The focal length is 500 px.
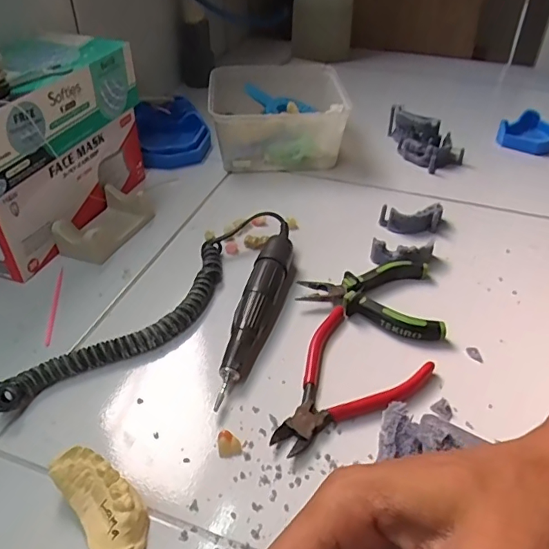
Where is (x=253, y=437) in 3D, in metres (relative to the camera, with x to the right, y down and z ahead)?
(-0.013, 0.105, 0.322)

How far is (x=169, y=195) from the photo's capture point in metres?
0.56

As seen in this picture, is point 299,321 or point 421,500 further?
point 299,321

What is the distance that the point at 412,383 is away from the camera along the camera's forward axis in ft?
1.13

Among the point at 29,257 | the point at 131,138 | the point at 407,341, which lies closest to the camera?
the point at 407,341

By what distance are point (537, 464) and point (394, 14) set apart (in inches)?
31.38

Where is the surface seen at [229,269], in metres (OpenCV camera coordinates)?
(-0.040, -0.005, 0.449)

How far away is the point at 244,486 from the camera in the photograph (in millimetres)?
298

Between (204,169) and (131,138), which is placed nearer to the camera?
(131,138)

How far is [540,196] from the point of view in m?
0.54

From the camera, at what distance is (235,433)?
1.069ft

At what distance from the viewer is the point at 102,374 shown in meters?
0.36

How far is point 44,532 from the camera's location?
27.7 centimetres

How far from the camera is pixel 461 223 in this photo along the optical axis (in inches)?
19.85

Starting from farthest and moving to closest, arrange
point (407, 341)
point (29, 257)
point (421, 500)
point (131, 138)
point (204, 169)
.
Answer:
point (204, 169), point (131, 138), point (29, 257), point (407, 341), point (421, 500)

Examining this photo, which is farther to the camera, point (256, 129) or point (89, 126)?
point (256, 129)

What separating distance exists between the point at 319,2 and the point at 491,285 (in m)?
0.54

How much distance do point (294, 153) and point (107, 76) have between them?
206 millimetres

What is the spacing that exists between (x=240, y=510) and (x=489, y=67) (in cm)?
73.6

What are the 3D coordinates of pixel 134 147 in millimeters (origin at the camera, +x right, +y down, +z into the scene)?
(-147, -134, 529)

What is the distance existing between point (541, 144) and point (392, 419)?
1.513 ft

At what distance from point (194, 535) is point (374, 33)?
0.89 metres

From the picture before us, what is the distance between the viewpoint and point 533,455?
0.19m
